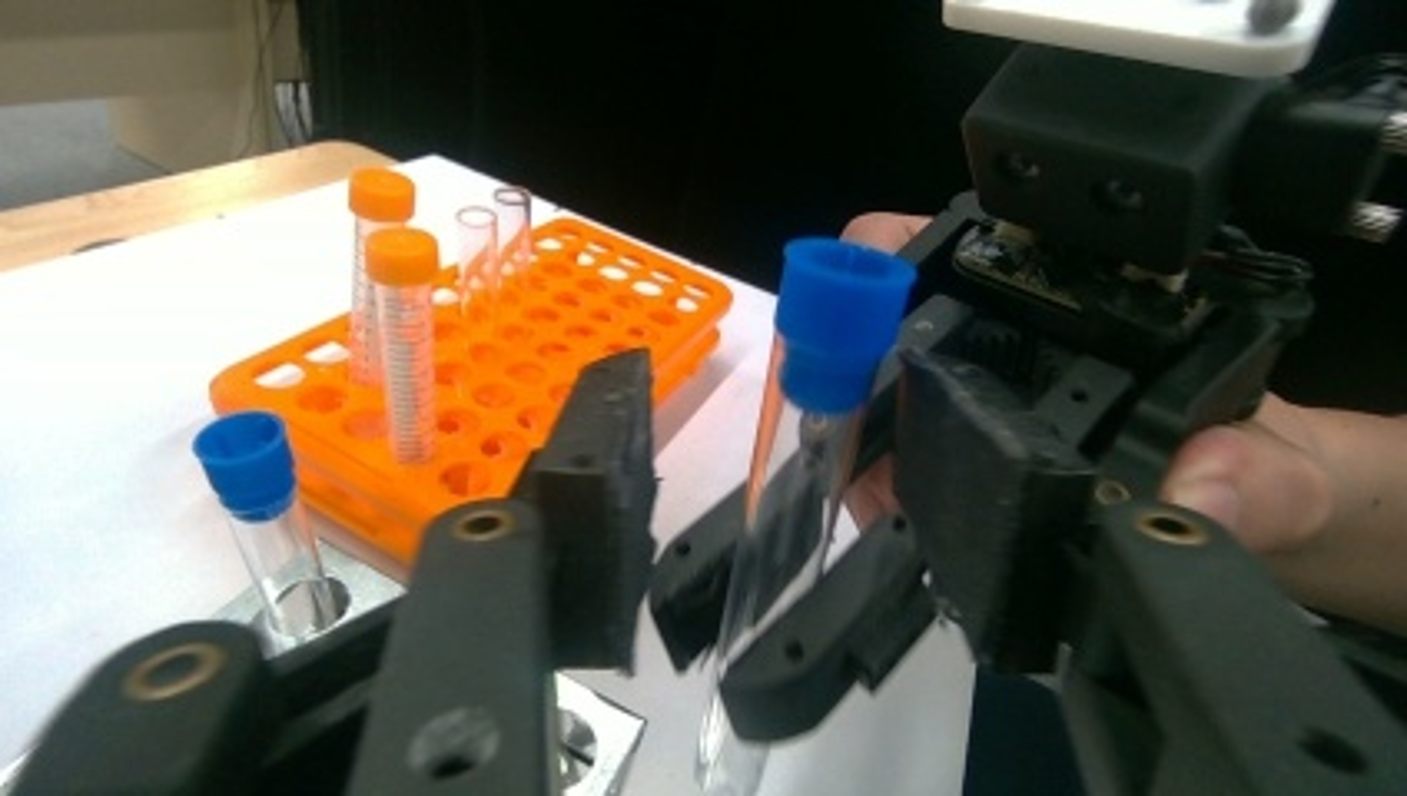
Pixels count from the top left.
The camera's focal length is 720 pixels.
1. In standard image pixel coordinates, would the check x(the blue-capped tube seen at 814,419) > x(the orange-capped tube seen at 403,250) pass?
yes
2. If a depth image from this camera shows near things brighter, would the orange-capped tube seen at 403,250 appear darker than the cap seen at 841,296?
yes
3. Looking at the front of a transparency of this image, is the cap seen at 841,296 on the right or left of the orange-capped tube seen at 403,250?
right
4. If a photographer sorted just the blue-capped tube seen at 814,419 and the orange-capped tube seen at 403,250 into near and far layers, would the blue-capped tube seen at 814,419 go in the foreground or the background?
the foreground
